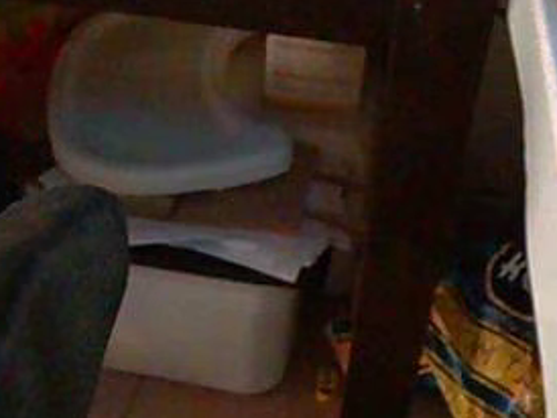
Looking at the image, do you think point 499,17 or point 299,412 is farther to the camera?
point 299,412

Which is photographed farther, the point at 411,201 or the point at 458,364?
the point at 458,364

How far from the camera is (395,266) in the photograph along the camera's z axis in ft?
2.014

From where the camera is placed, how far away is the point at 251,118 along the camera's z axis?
3.240 ft

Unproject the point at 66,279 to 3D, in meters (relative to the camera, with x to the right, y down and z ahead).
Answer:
(-0.021, 0.007, 0.083)

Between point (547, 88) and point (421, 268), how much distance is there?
326 millimetres

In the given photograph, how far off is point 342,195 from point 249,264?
0.475 feet

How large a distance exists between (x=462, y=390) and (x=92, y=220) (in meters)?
0.831

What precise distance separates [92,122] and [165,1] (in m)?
0.478

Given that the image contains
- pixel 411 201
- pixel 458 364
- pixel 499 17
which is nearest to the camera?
pixel 499 17

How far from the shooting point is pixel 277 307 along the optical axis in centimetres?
91.5

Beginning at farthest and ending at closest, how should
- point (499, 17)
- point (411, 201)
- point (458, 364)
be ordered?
point (458, 364), point (411, 201), point (499, 17)

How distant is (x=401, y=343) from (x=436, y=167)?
0.185 m

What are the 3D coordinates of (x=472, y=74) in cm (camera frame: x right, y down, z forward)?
(12.0, -8.3, 49.8)

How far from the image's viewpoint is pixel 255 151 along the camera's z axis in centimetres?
94.7

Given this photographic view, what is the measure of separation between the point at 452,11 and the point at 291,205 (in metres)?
0.468

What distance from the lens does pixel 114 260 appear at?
0.101m

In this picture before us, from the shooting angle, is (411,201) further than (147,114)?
No

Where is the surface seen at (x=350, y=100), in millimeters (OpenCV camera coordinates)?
(90, -134, 1010)

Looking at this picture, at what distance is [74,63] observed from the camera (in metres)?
1.062

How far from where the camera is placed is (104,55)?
108.2cm

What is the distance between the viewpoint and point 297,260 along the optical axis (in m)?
0.878

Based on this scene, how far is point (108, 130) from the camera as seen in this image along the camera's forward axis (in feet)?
3.172
